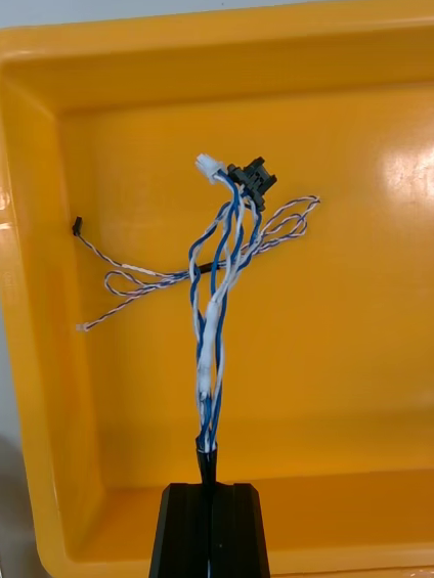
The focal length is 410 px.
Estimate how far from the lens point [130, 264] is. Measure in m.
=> 0.272 m
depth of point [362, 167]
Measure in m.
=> 0.265 m
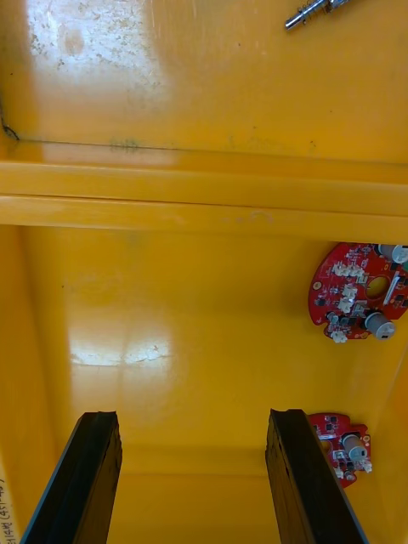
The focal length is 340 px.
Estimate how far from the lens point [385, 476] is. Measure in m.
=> 0.305 m
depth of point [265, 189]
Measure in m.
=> 0.160 m
